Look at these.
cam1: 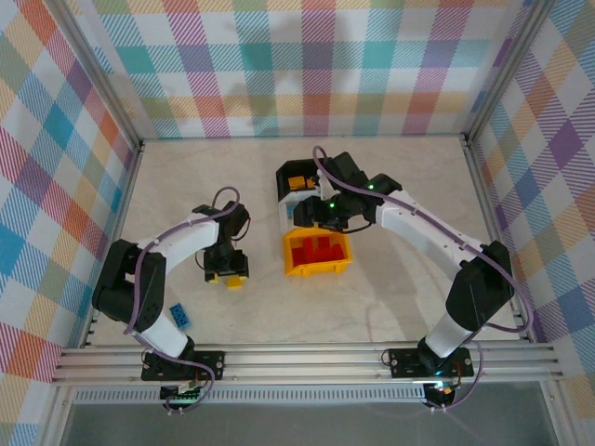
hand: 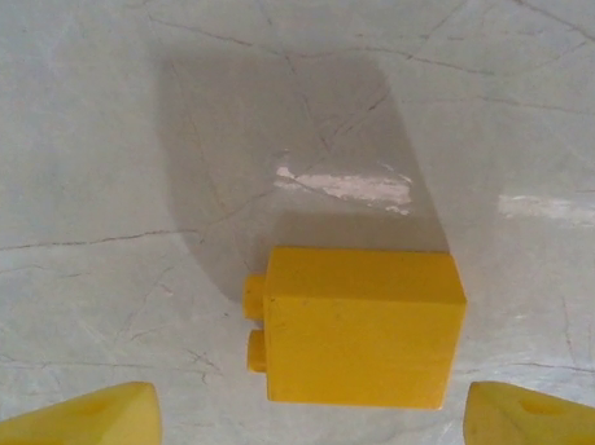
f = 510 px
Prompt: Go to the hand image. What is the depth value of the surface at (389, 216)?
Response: 10.3cm

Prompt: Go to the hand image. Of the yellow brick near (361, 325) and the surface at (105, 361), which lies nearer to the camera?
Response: the yellow brick near (361, 325)

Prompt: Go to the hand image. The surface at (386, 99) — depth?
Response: 9.0cm

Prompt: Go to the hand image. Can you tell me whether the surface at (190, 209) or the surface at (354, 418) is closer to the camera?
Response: the surface at (190, 209)

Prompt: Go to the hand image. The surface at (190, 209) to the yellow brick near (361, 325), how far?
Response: 4.1cm

